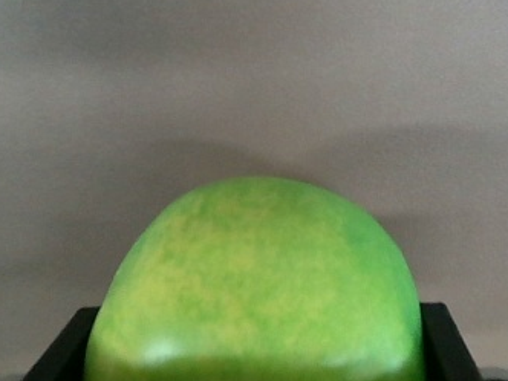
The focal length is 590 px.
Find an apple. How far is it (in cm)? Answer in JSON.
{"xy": [256, 340], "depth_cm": 10.8}
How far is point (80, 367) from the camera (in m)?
0.13
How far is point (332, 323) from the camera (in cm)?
11.1
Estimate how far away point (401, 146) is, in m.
0.20
